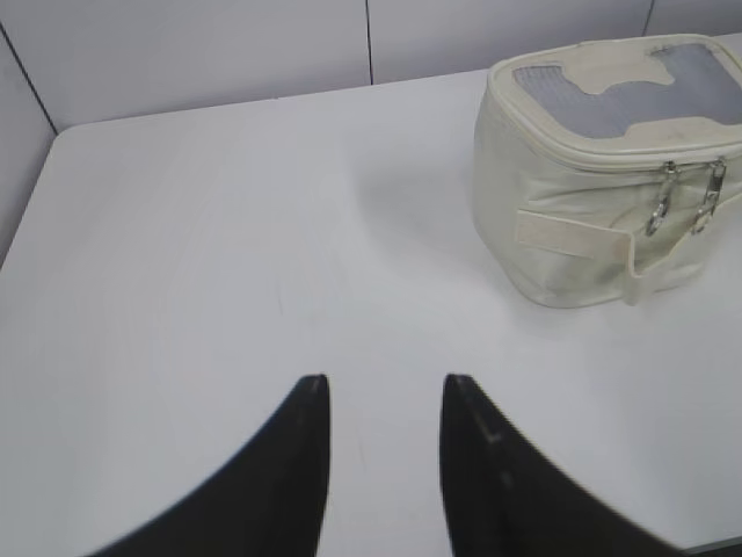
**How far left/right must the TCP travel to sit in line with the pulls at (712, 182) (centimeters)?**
Right: 18.7 cm

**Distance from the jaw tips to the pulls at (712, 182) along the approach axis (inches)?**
8.6 in

